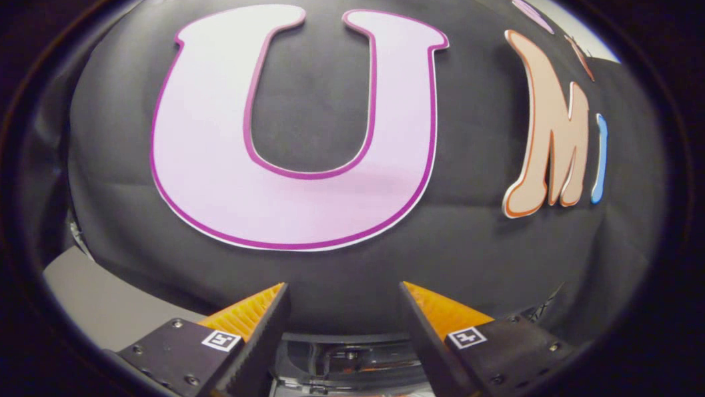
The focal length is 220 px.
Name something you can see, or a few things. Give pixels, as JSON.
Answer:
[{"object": "raised lid", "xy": [351, 353]}]

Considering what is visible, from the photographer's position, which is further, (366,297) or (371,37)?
(366,297)

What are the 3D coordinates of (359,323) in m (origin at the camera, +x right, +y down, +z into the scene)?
(0.008, 0.165, 0.213)

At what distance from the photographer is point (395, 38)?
14.6 centimetres

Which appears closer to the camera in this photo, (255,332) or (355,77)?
(255,332)

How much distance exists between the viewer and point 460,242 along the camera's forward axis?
20.8 cm

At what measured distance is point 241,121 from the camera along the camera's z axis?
145 millimetres

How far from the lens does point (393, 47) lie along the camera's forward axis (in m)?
0.149

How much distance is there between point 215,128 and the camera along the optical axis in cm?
14.1

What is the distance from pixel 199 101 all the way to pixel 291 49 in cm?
9.4

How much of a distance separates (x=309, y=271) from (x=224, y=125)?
0.530ft

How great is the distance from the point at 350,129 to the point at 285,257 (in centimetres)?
13.5

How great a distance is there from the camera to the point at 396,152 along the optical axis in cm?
17.0

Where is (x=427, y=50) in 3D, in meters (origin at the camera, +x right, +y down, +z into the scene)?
(0.072, -0.162, 0.153)

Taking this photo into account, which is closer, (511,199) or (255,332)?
(255,332)

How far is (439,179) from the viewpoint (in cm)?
18.5

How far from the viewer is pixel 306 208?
0.556ft

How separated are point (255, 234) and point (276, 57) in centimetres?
17.5
